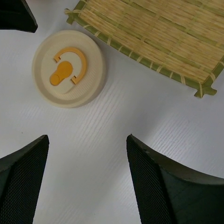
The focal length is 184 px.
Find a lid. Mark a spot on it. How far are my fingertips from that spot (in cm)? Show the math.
Where the fingertips would meet: at (86, 138), depth ≈ 14.9 cm
Lid: at (68, 68), depth ≈ 26.9 cm
Forward = object depth − fingertip depth = 26.9 − 14.9 = 12.0 cm
Right of the fingertips ≈ -2.9 cm
Down from the fingertips ≈ -8.6 cm
Straight-line distance = √(forward² + right² + down²) = √(12.0² + (-2.9)² + (-8.6)²) = 15.0 cm
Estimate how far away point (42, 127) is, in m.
0.308
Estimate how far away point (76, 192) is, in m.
0.297
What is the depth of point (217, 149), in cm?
23.7
